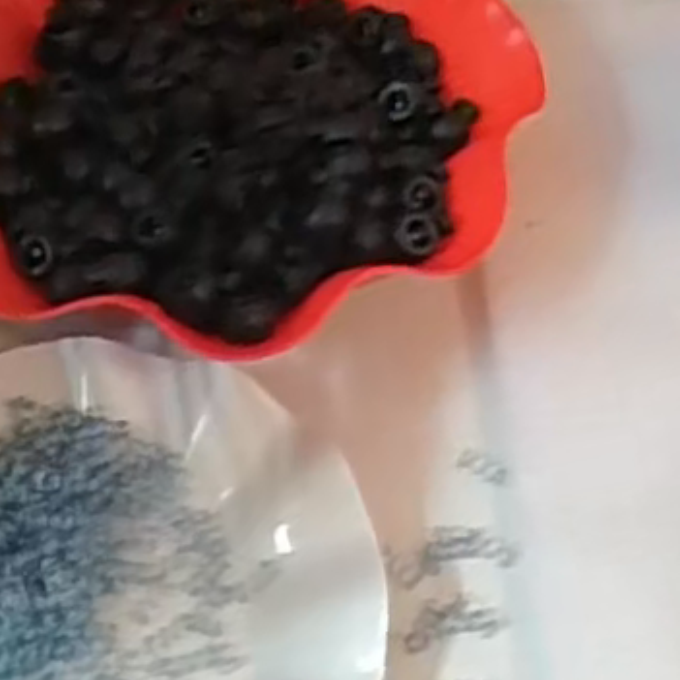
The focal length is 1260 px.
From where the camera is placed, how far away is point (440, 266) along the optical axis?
40.1cm

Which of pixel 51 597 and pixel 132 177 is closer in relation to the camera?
pixel 51 597

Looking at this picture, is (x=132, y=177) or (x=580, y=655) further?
(x=132, y=177)

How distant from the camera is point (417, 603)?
1.277 ft

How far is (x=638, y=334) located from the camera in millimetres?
435

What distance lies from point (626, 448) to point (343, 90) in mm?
158

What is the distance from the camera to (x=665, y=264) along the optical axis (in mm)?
451

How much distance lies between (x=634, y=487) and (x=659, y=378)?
0.139 ft

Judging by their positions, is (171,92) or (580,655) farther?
(171,92)

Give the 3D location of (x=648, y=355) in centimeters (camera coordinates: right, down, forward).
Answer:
(10.4, 0.5, 42.9)

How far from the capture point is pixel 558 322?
438mm

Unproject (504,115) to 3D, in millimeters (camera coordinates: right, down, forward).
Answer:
(56, -77, 437)

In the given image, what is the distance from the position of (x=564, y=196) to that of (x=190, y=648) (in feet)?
0.70

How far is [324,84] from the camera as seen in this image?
17.59 inches

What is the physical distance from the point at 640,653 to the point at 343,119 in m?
0.20

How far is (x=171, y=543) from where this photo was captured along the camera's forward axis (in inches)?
15.55

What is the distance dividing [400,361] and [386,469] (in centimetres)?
4.4

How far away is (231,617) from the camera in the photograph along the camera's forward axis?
38.1 cm

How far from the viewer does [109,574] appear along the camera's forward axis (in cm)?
38.5

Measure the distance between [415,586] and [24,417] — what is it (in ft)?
0.45

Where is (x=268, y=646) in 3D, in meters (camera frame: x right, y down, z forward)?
(-0.021, 0.092, 0.372)
